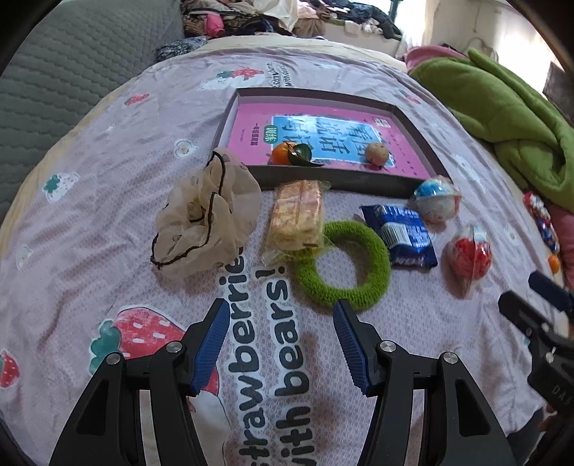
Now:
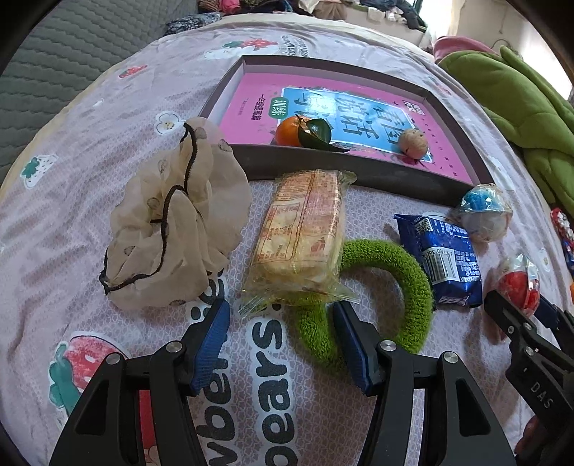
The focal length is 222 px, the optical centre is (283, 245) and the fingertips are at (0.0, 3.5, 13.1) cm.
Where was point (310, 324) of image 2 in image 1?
[306, 272]
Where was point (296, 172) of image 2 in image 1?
[290, 182]
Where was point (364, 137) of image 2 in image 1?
[337, 153]
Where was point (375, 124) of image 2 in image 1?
[347, 141]
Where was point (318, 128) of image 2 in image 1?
[301, 150]
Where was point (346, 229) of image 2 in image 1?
[326, 218]
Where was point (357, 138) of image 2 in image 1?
[332, 154]
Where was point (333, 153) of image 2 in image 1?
[313, 168]
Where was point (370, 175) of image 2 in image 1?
[342, 181]
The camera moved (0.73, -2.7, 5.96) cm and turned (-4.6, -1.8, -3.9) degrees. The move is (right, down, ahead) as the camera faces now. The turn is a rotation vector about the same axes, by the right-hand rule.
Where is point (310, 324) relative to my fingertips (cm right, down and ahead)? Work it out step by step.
In image 1: (306, 272)
Lens distortion: small
With the camera's turn undone = (306, 272) rotated by (4.6, 1.8, 3.9) degrees = (312, 256)
Shift in y = 256 - 324 = -68 px
Pixels from centre = 256 - 245 = 11 px
Depth = (focal length * move down - pixels from centre * move ahead) / shift = (222 * (-2.7) - 11 * 5.96) / (-68) = (-599.4 - 65.56) / (-68) = -664.96 / (-68) = 9.8 cm
Right of the camera = (x - centre x) * depth / focal length = (310 - 283) * 9.8 / 222 = 1.2 cm
Down from the camera = (y - centre y) * depth / focal length = (324 - 245) * 9.8 / 222 = 3.5 cm
Offset = (right, down, depth) - fingertips = (1.2, 3.5, 9.8) - (0.0, 3.5, 13.1) = (1.2, 0.0, -3.3) cm
Between the fingers? maybe
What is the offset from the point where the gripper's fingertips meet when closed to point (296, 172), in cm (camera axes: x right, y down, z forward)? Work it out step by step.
In image 1: (290, 182)
Lens distortion: small
With the camera's turn undone = (290, 182) rotated by (4.6, 1.8, 3.9) degrees = (302, 163)
Shift in y = 163 - 172 = -9 px, too small to triangulate
Depth by eye ≈ 13.6 cm
Right of the camera ≈ 0.8 cm
Down from the camera ≈ -4.7 cm
Offset = (right, down, depth) - fingertips = (0.8, -4.7, 13.6) - (0.0, 3.5, 13.1) = (0.8, -8.2, 0.5) cm
Between the fingers? no
